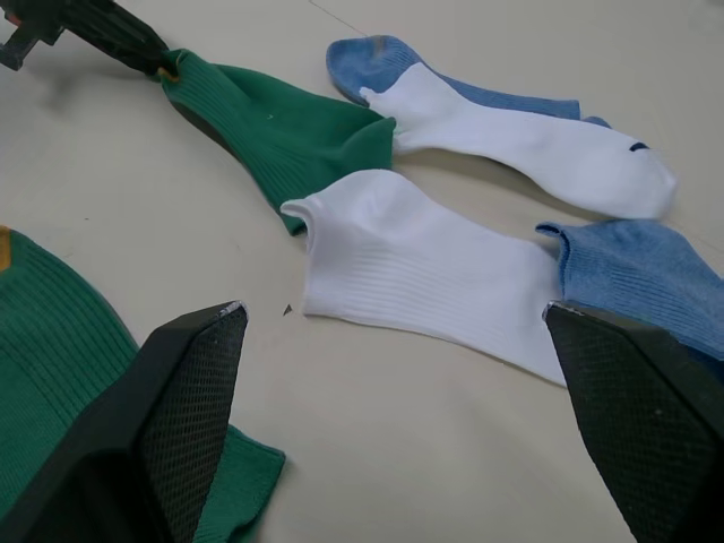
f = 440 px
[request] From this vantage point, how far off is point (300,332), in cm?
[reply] 20.3 cm
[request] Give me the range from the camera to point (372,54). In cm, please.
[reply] 33.1 cm
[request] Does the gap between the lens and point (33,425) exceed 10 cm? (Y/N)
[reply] Y
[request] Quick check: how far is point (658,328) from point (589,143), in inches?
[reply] 9.6 in
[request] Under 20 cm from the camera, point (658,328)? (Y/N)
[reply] Y
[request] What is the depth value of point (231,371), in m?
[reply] 0.093 m
